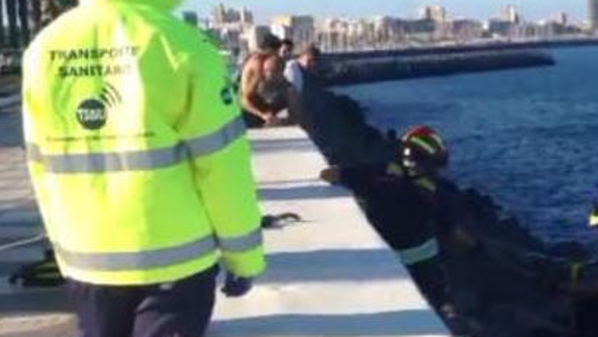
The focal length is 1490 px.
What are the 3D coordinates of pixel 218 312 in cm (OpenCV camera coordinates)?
(-29, 52, 537)

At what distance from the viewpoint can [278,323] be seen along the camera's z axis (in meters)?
5.18

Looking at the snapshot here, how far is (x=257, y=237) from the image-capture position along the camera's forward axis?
425 centimetres

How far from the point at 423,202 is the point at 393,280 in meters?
2.69

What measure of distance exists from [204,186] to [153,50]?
0.40m

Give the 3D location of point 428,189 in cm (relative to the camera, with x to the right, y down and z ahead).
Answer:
(77, 12, 881)

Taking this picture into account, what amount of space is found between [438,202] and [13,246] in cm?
303

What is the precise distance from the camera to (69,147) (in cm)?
409

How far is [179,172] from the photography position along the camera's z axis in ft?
13.2

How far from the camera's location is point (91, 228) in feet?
13.5

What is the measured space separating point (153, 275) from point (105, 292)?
0.51 ft

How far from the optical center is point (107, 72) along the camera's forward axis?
3983 mm

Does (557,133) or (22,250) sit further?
(557,133)

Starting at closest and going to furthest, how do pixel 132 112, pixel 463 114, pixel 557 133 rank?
pixel 132 112
pixel 557 133
pixel 463 114

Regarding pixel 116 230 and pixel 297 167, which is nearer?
pixel 116 230

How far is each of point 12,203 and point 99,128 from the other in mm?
11936

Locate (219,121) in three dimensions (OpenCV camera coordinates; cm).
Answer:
(-21, -12, 401)

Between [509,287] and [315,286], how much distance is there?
1060 cm

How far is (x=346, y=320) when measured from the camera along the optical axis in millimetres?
5188

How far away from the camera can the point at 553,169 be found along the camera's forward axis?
4311 cm

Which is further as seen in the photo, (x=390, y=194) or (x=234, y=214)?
(x=390, y=194)

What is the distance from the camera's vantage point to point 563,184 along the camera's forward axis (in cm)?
3886

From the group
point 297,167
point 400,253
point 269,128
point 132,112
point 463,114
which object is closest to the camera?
point 132,112
